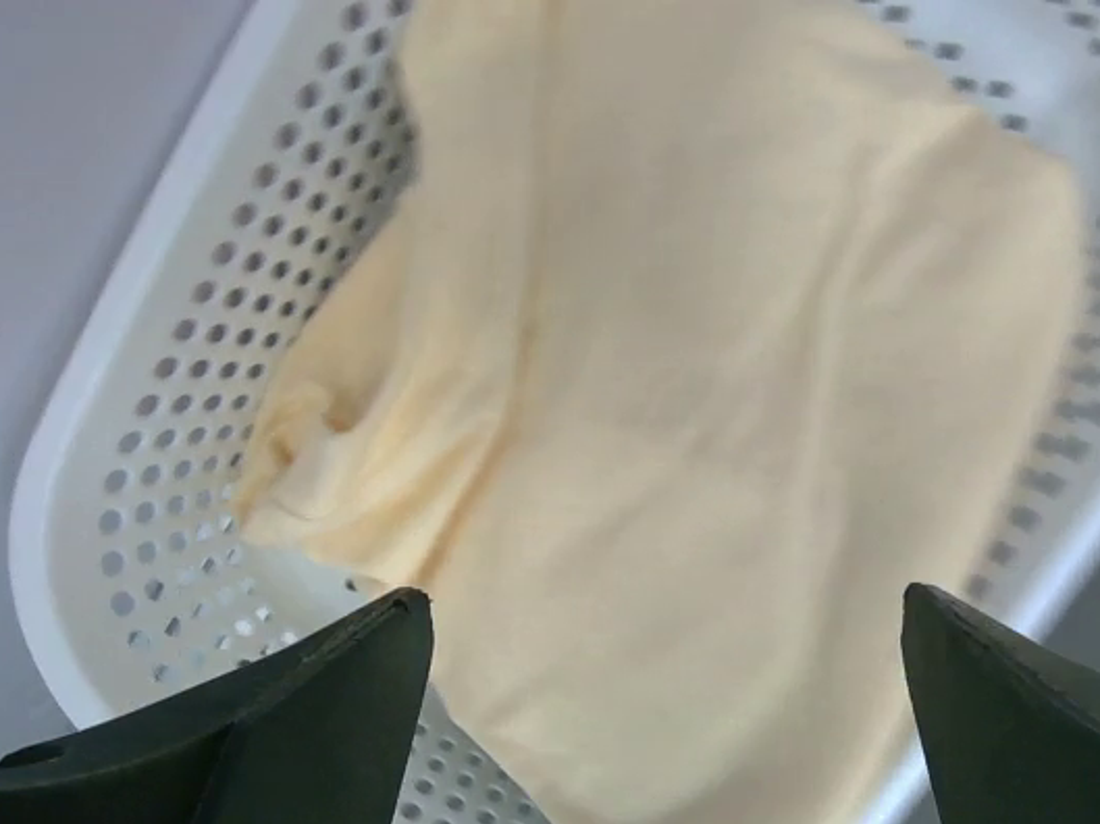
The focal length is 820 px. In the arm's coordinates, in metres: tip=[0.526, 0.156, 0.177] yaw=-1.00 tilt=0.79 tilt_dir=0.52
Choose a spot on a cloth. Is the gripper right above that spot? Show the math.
Cloth: at (681, 373)
Where the gripper would land: (651, 545)
Offset right in the picture ≈ 0.008 m
Offset up in the picture ≈ 0.048 m
Picture right, in the arm's axes = (cos(yaw), sin(yaw)) = (cos(-1.00), sin(-1.00)) = (0.540, -0.841)
Picture up, in the arm's axes = (-sin(yaw), cos(yaw)) = (0.841, 0.540)
Move = offset right × picture right + offset up × picture up = 0.008 × (0.540, -0.841) + 0.048 × (0.841, 0.540) = (0.045, 0.019) m
Goal = tip + move = (0.526, 0.156) + (0.045, 0.019) = (0.571, 0.175) m
Length of the move = √(0.045² + 0.019²) = 0.049 m
Lined up (within 0.02 m)? 0.049 ≥ 0.02, so no
